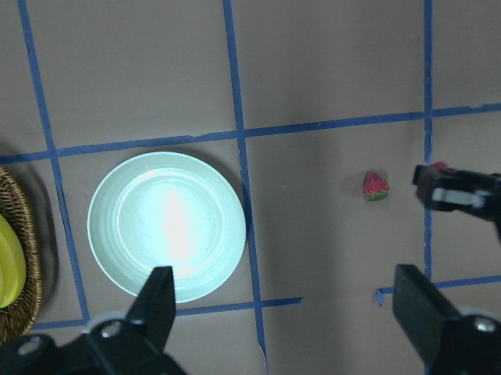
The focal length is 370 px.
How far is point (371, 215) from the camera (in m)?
0.485
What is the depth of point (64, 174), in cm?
46.3
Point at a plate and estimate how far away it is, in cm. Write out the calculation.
Position in the image: (164, 208)
Opposite edges: (88, 214), (245, 237)
Apparent size = √((245 − 88)² + (237 − 214)²) = 159 px
Real size ≈ 19.7 cm
Distance = focal length × real size ÷ apparent size = 370 × 19.7 ÷ 159 = 45.8 cm
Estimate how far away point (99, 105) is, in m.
0.448
